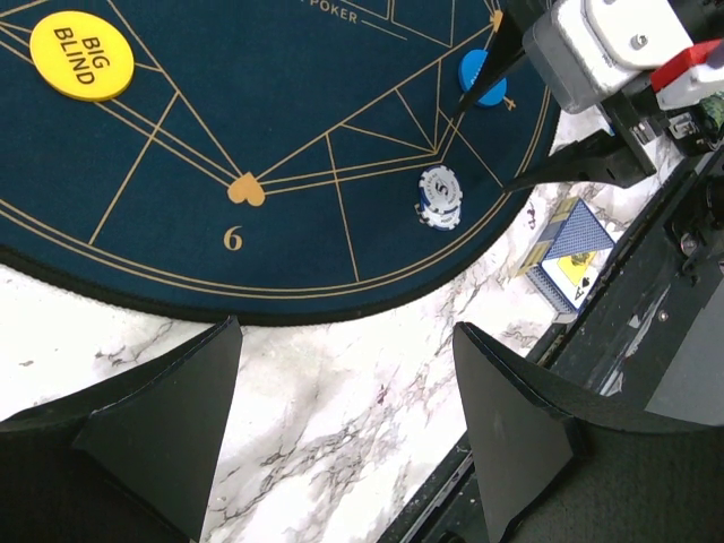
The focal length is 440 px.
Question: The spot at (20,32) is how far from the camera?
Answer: 24.2 cm

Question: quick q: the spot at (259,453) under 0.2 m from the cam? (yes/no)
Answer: no

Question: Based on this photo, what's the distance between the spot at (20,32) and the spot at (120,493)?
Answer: 28.1 cm

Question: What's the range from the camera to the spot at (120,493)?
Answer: 7.6 cm

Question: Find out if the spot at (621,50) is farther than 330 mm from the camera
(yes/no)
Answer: no

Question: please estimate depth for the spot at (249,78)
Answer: 29.8 cm

